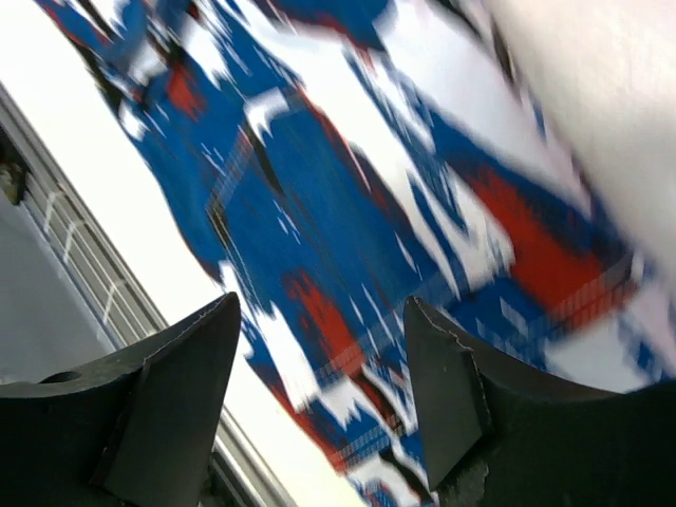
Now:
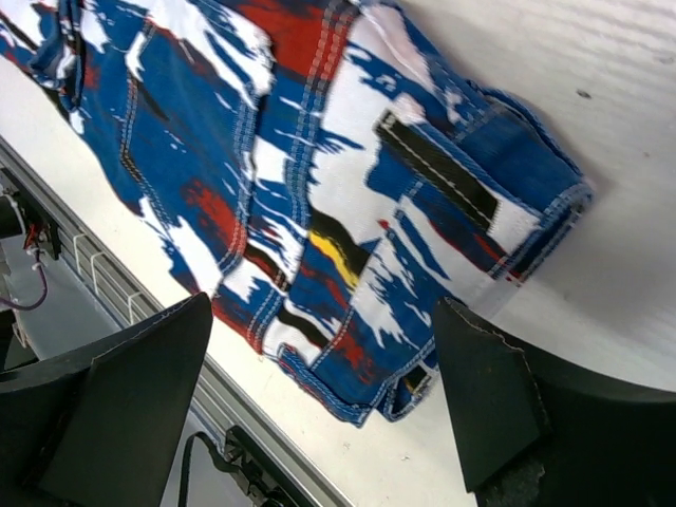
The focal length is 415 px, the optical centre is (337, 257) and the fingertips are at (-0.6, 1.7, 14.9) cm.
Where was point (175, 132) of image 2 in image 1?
[291, 214]
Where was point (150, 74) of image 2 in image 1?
[278, 143]
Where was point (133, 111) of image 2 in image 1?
[241, 170]
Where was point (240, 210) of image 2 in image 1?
[368, 341]
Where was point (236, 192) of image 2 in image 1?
[366, 321]
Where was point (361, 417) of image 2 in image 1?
out of view
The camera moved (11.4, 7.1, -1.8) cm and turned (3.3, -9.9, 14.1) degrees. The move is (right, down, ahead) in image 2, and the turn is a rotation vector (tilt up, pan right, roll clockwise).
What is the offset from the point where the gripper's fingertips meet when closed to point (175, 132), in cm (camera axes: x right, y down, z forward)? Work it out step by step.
Same point in image 1: (291, 214)
Lens distortion: small
With the camera's turn undone = (291, 214) rotated by (-3.3, 9.9, -14.1) degrees = (356, 242)
Parallax in x = 356 - 175 = 181 px
Pixels from centre = 356 - 337 = 19 px
Depth = (focal length · move right - pixels from centre · move ahead) / parallax = (415 · 11.4 - 19 · (-1.8)) / 181 = (4731 - (-34.2)) / 181 = 4765.2 / 181 = 26.3 cm
Right of the camera ≈ -10.4 cm
Down from the camera ≈ -8.0 cm
From the fingertips = (right, down, depth) - fingertips = (-10.4, -8.0, 26.3) - (-0.6, 1.7, 14.9) = (-9.8, -9.7, 11.4) cm
Is that point where the fingertips would close? no
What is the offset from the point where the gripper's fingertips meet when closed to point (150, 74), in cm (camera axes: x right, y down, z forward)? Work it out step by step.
Same point in image 1: (278, 143)
Lens distortion: small
With the camera's turn undone = (278, 143) rotated by (-3.3, 9.9, -14.1) degrees = (327, 178)
Parallax in x = 327 - 150 = 177 px
Pixels from centre = 327 - 337 = -10 px
Depth = (focal length · move right - pixels from centre · move ahead) / parallax = (415 · 11.4 - (-10) · (-1.8)) / 177 = (4731 - 18) / 177 = 4713 / 177 = 26.6 cm
Right of the camera ≈ -12.2 cm
Down from the camera ≈ -11.9 cm
From the fingertips = (right, down, depth) - fingertips = (-12.2, -11.9, 26.6) - (-0.6, 1.7, 14.9) = (-11.6, -13.6, 11.7) cm
Is that point where the fingertips would close? no
